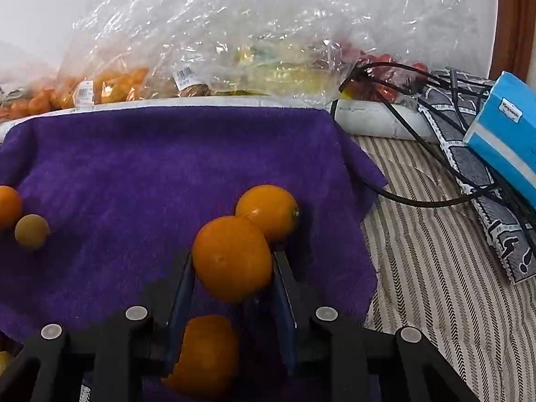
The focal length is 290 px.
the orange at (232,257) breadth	3 centimetres.
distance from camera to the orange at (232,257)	10 centimetres.
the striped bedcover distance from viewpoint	12 centimetres.
